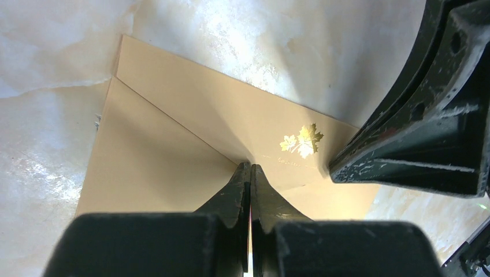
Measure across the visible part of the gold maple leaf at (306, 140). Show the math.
Real size ≈ 2.7 cm
Edges: (287, 151), (321, 133)
Apparent size = √((321 − 287)² + (151 − 133)²) = 38 px
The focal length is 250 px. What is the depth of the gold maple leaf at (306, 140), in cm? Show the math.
Distance = focal length × real size / apparent size = 250 × 2.7 / 38 = 17.8 cm
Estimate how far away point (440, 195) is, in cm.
28.2
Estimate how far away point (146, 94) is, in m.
0.116
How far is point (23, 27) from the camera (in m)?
0.091
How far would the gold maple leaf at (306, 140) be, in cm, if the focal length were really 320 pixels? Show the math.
Distance = focal length × real size / apparent size = 320 × 2.7 / 38 = 22.7 cm
